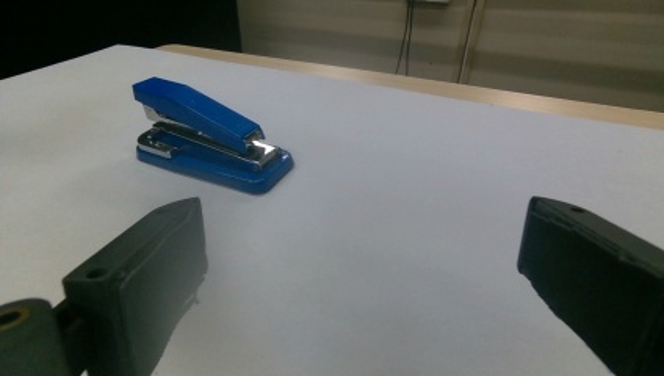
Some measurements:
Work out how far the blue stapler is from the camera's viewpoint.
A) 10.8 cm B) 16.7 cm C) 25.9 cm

C)

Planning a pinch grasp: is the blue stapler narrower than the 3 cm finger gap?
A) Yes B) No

B)

